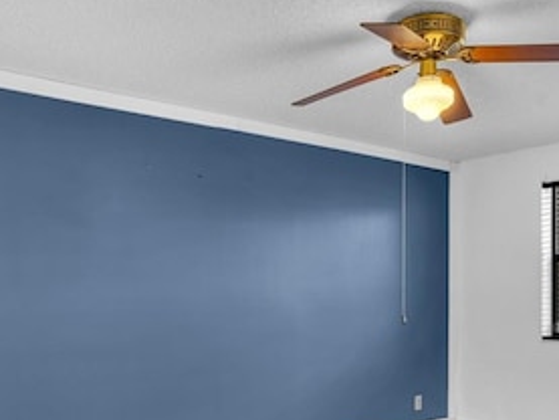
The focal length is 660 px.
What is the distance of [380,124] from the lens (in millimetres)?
4681

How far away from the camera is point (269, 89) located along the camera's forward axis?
396cm

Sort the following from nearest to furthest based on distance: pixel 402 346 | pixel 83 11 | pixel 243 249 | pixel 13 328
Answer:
pixel 83 11, pixel 13 328, pixel 243 249, pixel 402 346

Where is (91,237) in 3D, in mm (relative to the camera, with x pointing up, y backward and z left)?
(-169, -3894, 1087)

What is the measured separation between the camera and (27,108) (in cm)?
377

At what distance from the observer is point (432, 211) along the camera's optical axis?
5.72 m

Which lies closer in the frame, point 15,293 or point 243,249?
point 15,293

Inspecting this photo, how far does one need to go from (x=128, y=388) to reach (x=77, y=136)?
151 centimetres

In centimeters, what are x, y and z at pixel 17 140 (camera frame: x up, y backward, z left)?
(36, -372, 142)

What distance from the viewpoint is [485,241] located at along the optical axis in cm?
556

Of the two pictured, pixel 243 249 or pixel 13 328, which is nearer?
pixel 13 328

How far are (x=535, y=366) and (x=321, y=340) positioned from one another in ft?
5.73

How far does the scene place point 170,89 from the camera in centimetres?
399

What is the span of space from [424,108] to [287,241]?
2120 mm

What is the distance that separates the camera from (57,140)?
3.85m

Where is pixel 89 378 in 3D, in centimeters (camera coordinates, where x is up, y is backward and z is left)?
(-98, -377, 109)

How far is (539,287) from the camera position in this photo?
5.09 m

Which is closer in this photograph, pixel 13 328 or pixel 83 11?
pixel 83 11

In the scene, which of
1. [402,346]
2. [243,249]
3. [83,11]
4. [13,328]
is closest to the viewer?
[83,11]

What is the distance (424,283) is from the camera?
5.57 metres

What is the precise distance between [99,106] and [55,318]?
1.26 meters

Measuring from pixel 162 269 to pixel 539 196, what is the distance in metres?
3.02

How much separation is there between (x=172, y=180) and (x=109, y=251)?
0.62m
